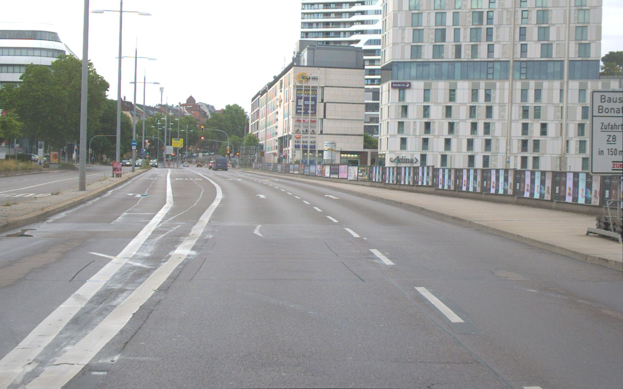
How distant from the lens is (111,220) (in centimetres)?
2718

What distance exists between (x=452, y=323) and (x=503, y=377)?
250cm

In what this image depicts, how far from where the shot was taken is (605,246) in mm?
18939

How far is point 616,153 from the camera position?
20850 millimetres

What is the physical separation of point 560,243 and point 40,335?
39.9 feet

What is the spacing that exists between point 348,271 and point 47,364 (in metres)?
7.56

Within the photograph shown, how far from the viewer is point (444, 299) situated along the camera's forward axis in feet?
40.2

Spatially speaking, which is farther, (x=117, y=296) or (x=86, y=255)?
(x=86, y=255)

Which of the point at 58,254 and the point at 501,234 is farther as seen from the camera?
the point at 501,234

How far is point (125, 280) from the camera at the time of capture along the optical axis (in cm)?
1402

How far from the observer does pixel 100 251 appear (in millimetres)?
18288

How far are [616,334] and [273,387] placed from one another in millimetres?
3863

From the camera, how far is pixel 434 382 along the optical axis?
781 cm

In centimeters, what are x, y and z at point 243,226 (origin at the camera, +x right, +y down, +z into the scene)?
(-148, 80, 2509)

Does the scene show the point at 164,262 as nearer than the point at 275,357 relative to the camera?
No

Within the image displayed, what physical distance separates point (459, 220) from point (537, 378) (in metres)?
21.2

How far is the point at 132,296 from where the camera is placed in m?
12.4

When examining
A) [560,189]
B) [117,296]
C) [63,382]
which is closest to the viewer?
[63,382]

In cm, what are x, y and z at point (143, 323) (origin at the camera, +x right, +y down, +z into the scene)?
(-155, 124, 1041)

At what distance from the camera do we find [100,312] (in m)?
11.0

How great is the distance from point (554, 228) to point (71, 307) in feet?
47.9

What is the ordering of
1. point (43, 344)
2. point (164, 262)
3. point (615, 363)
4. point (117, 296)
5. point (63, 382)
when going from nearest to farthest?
point (63, 382) → point (615, 363) → point (43, 344) → point (117, 296) → point (164, 262)

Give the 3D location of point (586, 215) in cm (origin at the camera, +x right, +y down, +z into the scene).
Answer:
(735, 66, 2948)
